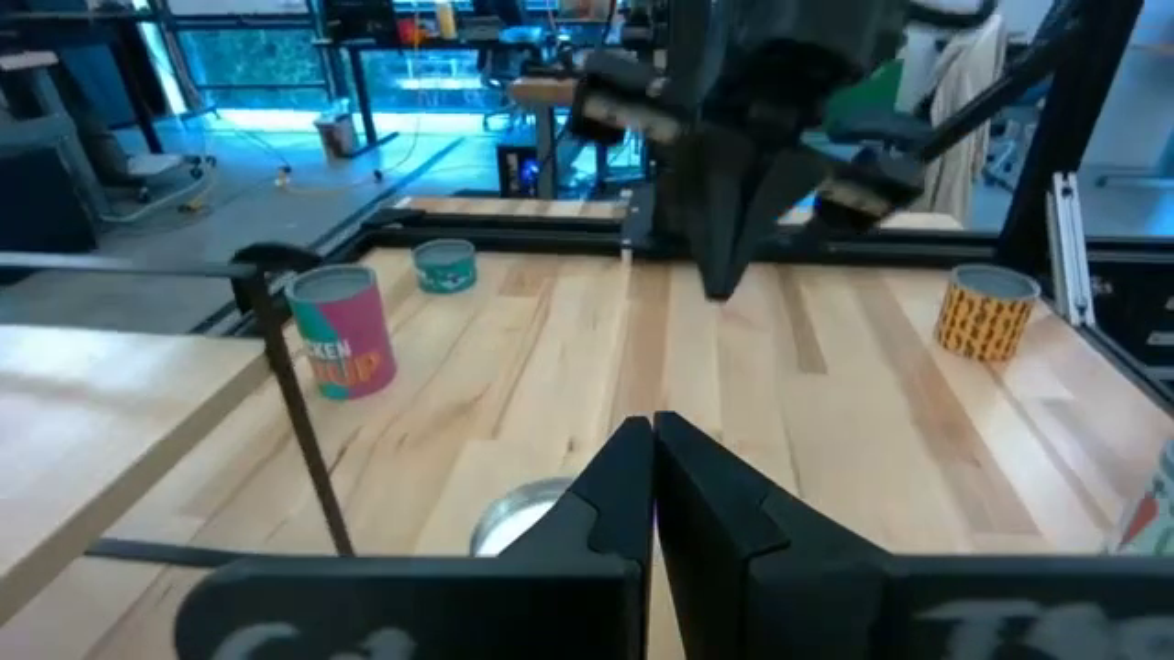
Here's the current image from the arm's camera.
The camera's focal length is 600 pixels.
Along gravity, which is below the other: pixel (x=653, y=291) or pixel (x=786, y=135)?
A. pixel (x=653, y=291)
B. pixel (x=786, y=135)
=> A
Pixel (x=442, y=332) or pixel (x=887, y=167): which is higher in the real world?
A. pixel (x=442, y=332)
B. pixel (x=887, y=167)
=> B
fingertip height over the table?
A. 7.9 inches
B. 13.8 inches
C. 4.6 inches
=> A
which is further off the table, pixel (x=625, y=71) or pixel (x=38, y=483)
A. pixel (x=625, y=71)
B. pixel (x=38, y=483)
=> A
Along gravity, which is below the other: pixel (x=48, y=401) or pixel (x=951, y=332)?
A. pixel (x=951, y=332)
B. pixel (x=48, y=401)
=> A
